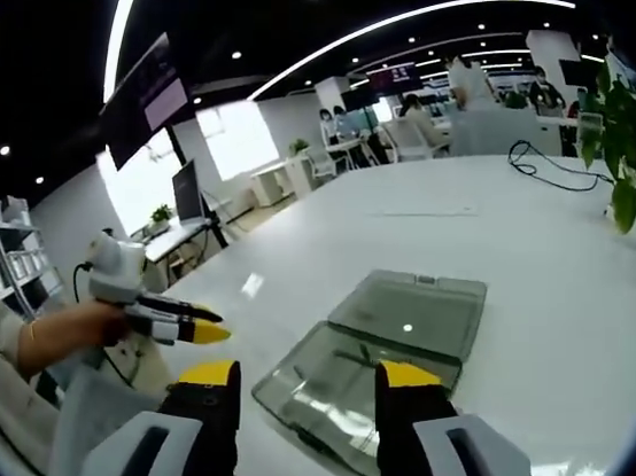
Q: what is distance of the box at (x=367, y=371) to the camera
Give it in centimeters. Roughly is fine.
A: Somewhere near 22 cm.
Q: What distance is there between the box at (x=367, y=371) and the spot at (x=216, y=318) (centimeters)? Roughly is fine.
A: Best guess: 22 cm.
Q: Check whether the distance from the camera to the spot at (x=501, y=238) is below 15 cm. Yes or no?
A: No.
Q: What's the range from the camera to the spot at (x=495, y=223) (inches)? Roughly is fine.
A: Depth: 15 in.
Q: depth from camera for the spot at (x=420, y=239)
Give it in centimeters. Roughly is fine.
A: 43 cm or so.
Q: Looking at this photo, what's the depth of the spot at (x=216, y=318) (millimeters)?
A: Looks like 315 mm.
